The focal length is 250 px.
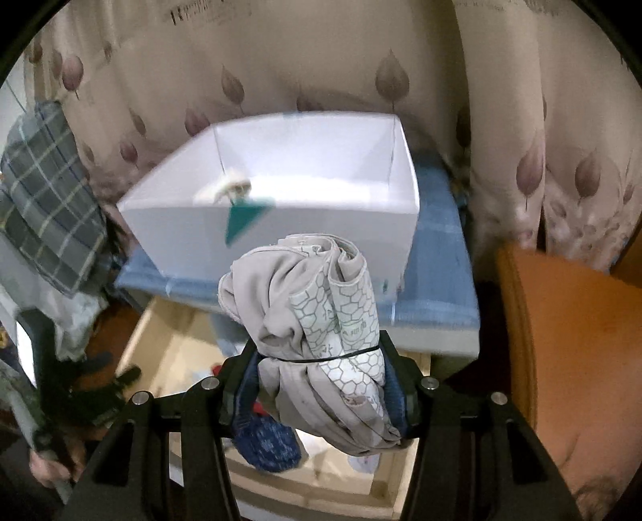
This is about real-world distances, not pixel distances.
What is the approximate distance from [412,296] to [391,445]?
0.161 metres

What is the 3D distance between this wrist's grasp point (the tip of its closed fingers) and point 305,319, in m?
0.049

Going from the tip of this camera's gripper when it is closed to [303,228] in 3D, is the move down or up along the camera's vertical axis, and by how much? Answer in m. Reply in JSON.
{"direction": "up", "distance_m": 0.068}

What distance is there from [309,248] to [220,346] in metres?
0.280

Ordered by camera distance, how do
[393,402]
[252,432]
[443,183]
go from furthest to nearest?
[443,183], [252,432], [393,402]

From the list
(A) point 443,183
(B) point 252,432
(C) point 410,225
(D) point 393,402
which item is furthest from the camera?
(A) point 443,183

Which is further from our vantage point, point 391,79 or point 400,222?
point 391,79

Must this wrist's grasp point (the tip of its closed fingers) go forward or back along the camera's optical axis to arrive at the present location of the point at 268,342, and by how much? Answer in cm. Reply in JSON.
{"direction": "back", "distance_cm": 3.6}

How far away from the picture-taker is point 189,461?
42mm

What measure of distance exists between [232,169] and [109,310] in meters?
0.942

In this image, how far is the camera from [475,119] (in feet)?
0.799

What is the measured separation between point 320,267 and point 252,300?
3.0 cm

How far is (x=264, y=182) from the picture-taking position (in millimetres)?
399

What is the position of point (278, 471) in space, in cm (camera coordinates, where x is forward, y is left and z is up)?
(23.4, 5.4, -25.3)

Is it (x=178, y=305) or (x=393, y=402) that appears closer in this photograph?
(x=393, y=402)

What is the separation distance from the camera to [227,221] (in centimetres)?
18.5

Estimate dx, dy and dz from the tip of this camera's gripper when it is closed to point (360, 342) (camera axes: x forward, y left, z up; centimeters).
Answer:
(-3.6, -1.4, 0.9)

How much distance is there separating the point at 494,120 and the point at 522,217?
0.154 meters

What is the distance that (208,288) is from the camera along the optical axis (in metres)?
0.248

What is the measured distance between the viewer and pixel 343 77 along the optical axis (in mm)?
314

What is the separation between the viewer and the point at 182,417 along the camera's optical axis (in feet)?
0.187

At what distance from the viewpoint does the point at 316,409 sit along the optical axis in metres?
0.086

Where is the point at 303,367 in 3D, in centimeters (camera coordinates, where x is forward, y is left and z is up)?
(9.0, 0.7, -3.7)

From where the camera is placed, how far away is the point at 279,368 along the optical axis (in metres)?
0.092

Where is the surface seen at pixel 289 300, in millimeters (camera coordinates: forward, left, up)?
(83, 11, -10)

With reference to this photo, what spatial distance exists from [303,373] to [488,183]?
13.96 inches

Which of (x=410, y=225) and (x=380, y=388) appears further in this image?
(x=410, y=225)
